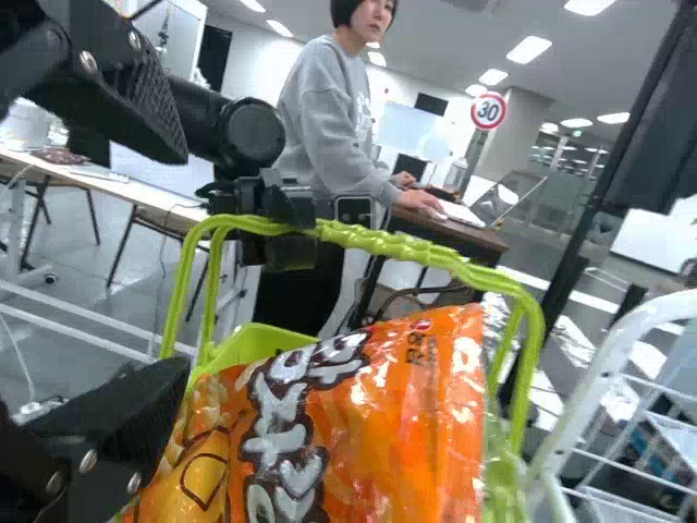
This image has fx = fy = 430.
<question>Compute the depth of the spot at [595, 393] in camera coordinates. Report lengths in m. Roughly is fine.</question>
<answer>0.32 m from the camera.</answer>
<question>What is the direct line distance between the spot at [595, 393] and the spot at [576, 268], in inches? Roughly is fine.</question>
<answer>Just about 66 in.</answer>
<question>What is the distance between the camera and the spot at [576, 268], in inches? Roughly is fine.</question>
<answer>It's 71 in away.</answer>
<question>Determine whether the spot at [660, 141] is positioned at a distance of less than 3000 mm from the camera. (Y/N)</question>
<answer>Y.</answer>
